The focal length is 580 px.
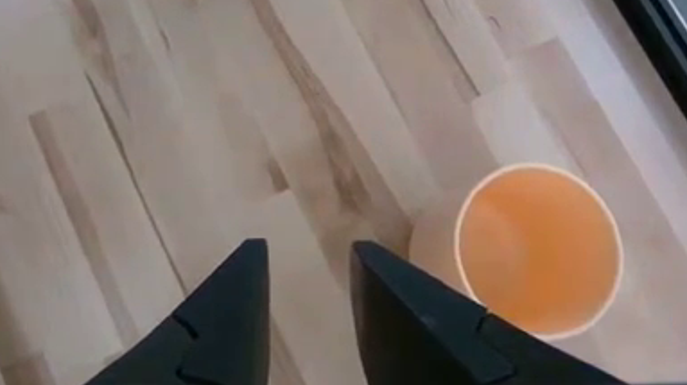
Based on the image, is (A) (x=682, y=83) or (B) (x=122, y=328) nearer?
(B) (x=122, y=328)

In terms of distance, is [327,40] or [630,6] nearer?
[327,40]

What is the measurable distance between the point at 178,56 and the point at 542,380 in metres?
0.351

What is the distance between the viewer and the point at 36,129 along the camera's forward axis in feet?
1.135

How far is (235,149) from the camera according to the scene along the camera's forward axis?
37.0 centimetres

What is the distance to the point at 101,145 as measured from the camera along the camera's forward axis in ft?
1.158

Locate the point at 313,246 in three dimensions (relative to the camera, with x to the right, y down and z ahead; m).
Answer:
(-0.020, 0.033, 0.369)

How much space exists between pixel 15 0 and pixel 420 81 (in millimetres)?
277

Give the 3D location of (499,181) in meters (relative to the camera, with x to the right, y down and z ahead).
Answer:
(0.082, -0.006, 0.324)

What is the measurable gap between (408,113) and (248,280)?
32.3 cm

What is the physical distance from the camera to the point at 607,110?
0.425 metres

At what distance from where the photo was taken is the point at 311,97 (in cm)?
38.6

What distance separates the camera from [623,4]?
44.0 centimetres

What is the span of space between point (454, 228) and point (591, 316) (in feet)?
0.253

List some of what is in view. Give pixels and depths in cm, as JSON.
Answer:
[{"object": "orange mug", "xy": [537, 248], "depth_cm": 36.5}]

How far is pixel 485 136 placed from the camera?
15.92 inches

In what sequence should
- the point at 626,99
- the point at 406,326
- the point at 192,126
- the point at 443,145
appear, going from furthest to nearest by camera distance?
the point at 626,99, the point at 443,145, the point at 192,126, the point at 406,326

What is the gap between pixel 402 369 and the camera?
0.084m
